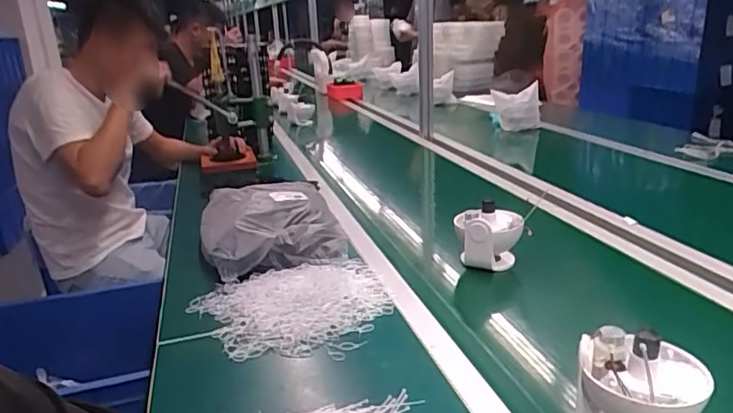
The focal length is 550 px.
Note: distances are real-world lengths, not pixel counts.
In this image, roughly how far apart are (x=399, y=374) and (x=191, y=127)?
1.724 m

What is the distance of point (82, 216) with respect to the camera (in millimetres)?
1433

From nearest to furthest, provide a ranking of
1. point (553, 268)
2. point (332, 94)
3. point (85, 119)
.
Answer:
point (553, 268)
point (85, 119)
point (332, 94)

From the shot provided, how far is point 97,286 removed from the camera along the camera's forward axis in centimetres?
136.6

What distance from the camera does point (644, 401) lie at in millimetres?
503

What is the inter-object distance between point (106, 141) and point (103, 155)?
3.7 centimetres

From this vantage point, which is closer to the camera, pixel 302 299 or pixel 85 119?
pixel 302 299

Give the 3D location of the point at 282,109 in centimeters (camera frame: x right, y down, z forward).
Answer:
(-33.7, -38.9, 220.6)

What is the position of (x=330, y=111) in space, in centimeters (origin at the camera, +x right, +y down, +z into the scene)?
(-18.4, -49.1, 285.0)

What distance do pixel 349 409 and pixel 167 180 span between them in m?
1.574

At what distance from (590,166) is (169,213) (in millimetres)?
1917

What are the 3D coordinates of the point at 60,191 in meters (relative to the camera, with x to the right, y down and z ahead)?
(-0.766, -0.039, 1.380)

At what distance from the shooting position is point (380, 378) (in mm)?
658

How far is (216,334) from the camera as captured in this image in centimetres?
76.9

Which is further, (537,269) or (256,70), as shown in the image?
(256,70)

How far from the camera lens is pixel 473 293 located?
97.6cm

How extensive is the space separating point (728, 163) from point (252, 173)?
1.361 m

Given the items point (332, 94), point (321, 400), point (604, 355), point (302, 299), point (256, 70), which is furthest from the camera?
point (332, 94)

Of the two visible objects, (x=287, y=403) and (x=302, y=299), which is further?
(x=302, y=299)

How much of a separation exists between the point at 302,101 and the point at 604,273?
146.1 cm

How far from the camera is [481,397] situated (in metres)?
0.672

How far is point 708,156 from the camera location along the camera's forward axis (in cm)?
159.1

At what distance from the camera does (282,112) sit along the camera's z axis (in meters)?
2.169
